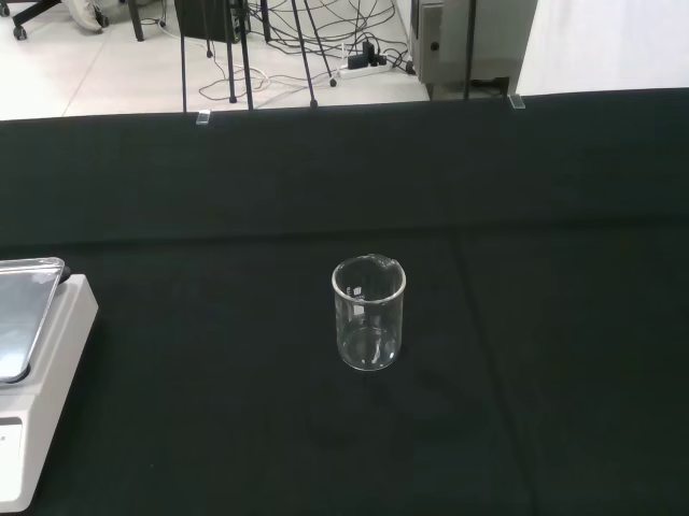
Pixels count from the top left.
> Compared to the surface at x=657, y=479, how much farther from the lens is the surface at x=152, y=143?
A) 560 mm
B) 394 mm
B
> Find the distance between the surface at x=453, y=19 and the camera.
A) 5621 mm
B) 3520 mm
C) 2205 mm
C
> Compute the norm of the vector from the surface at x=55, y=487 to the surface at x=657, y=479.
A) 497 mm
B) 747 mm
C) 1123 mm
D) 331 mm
A
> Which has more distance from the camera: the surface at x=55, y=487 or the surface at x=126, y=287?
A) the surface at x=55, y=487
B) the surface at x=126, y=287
B
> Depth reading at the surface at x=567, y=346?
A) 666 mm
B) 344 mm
A
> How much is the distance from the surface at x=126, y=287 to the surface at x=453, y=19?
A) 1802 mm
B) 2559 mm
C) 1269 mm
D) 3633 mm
A
